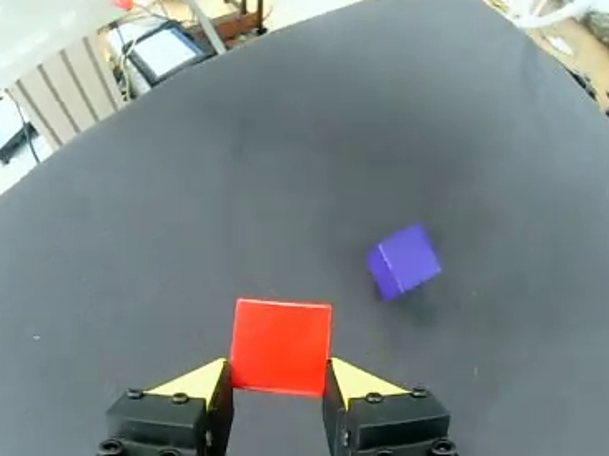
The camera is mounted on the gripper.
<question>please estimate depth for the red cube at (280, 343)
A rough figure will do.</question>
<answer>114 millimetres</answer>
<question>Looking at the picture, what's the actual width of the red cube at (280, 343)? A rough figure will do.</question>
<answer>33 millimetres</answer>
